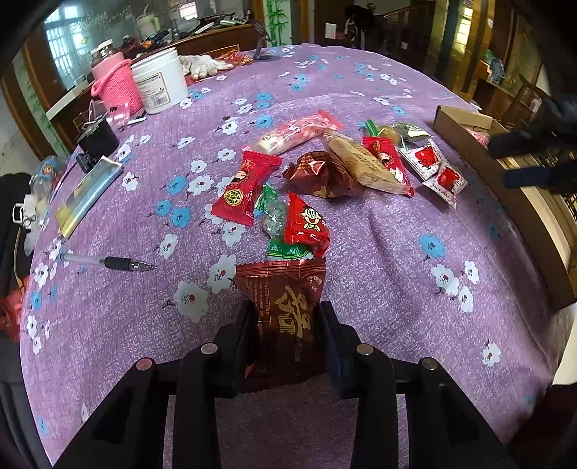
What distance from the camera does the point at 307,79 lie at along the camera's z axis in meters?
0.294

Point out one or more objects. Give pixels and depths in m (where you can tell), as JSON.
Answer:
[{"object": "pink holder", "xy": [117, 87]}, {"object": "dark red foil snack packet", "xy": [285, 307], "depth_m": 0.100}, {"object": "purple floral tablecloth", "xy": [397, 274], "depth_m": 0.133}, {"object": "cardboard tray", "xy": [537, 217]}, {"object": "tan bar", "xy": [361, 162], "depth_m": 0.140}, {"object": "crumpled dark red foil packet", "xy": [321, 175], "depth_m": 0.152}]

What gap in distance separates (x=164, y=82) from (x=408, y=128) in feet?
1.163

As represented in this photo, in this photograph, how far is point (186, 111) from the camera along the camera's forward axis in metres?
0.258

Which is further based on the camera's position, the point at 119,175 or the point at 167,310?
the point at 119,175

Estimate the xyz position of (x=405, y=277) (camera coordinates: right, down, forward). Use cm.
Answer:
(8.0, 1.9, 13.1)

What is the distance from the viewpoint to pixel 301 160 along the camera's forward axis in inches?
5.87

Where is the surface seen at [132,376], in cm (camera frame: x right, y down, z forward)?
(-5.4, 4.6, 5.5)

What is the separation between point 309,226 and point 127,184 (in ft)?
0.640

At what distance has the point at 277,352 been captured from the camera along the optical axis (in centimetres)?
9.5

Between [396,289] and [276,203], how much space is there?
10.2 cm

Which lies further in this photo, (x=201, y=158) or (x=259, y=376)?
(x=201, y=158)

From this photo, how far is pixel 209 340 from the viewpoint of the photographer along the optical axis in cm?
11.9

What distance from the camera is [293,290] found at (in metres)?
0.105

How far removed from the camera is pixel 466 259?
13.6cm

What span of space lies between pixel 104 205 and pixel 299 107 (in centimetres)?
25.3

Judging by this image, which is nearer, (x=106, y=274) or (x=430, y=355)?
(x=430, y=355)

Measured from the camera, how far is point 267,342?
0.095 metres
